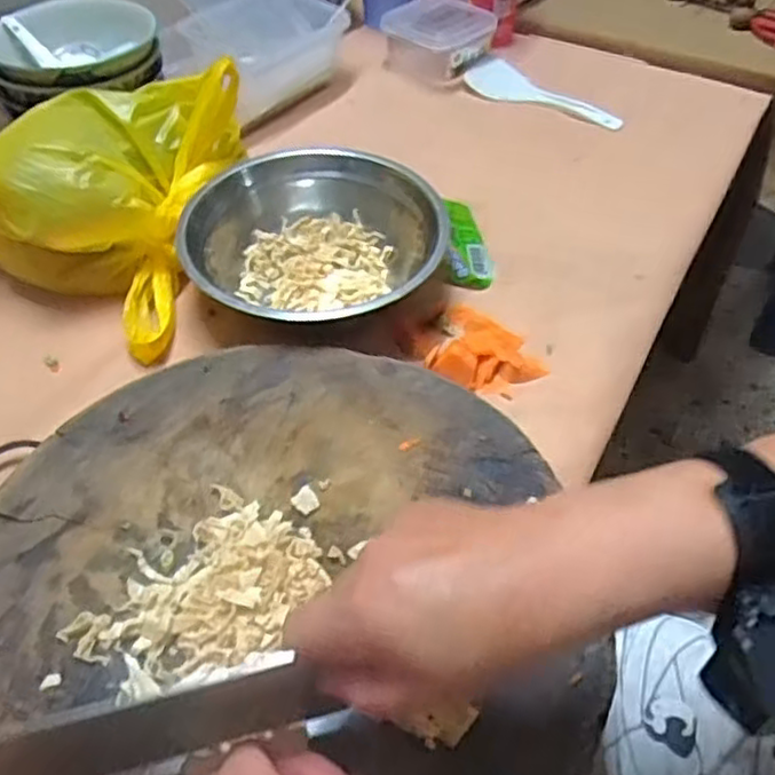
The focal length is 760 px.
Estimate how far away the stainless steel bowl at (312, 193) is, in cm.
61.7
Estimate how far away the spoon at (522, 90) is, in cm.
85.1
